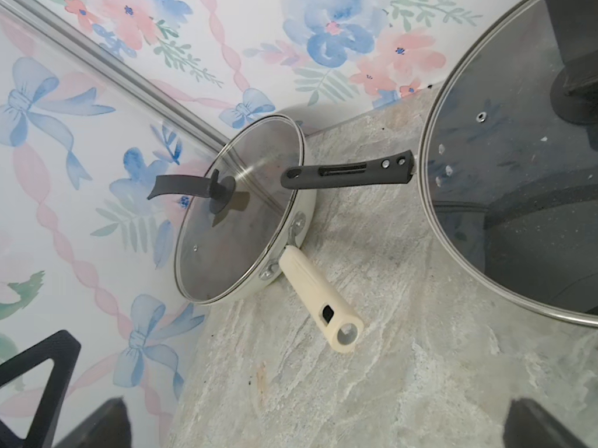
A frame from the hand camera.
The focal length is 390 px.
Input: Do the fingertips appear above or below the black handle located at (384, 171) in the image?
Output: below
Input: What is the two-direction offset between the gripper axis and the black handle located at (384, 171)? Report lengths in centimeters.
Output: 5.9 to the right / 7.9 down
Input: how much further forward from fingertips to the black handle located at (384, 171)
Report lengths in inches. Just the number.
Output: 13.1
